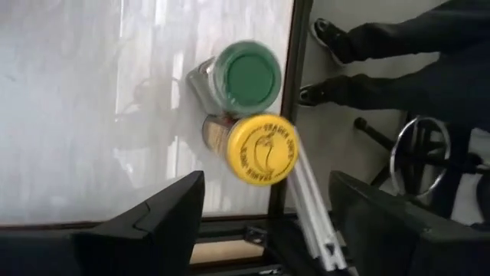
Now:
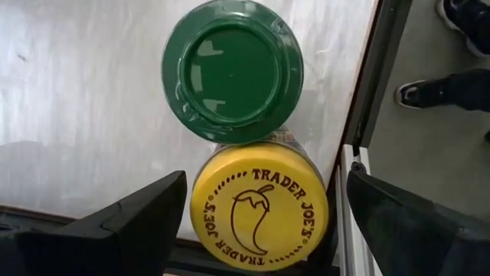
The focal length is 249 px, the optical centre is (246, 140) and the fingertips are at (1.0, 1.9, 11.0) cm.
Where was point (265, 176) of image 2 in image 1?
[270, 127]
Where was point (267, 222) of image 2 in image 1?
[272, 153]
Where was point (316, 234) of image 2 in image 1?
[295, 156]
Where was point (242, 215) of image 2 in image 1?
[260, 151]
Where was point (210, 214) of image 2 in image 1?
[243, 153]
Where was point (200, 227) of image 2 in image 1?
[238, 162]
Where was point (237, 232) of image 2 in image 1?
[258, 161]
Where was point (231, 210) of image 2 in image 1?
[254, 149]
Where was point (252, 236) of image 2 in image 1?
[265, 162]
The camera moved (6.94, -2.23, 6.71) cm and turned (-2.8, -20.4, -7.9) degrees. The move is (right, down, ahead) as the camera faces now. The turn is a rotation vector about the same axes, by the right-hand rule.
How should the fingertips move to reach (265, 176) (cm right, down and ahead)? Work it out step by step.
In image 1: (270, 127)
Lens distortion: small
Corrected for the turn = (270, 127) rotated by (2.8, 20.4, 7.9) degrees = (370, 123)
Shift in x = 370 - 265 = 105 px
Pixels from centre = 370 - 246 = 124 px
Depth = (focal length * move right - pixels from centre * move ahead) / shift = (249 * 6.94 - 124 * 6.71) / 105 = (1728.06 - 832.04) / 105 = 896.02 / 105 = 8.5 cm
Right of the camera = (x - centre x) * depth / focal length = (265 - 246) * 8.5 / 249 = 0.6 cm
Down from the camera = (y - centre y) * depth / focal length = (176 - 140) * 8.5 / 249 = 1.2 cm
Offset = (right, down, depth) - fingertips = (0.6, 1.2, 8.5) - (1.0, 1.9, 11.0) = (-0.4, -0.7, -2.5) cm
If I closed now, would that point be between the fingertips? maybe
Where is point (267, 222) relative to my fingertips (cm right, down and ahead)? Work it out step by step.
In image 1: (272, 153)
Lens distortion: small
Corrected for the turn = (272, 153) rotated by (2.8, 20.4, 7.9) degrees = (367, 152)
Shift in x = 367 - 267 = 100 px
Pixels from centre = 367 - 246 = 121 px
Depth = (focal length * move right - pixels from centre * move ahead) / shift = (249 * 6.94 - 121 * 6.71) / 100 = (1728.06 - 811.91) / 100 = 916.15 / 100 = 9.2 cm
Right of the camera = (x - centre x) * depth / focal length = (267 - 246) * 9.2 / 249 = 0.8 cm
Down from the camera = (y - centre y) * depth / focal length = (222 - 140) * 9.2 / 249 = 3.0 cm
Offset = (right, down, depth) - fingertips = (0.8, 3.0, 9.2) - (1.0, 1.9, 11.0) = (-0.2, 1.1, -1.8) cm
If I closed now, would that point be between the fingertips? yes
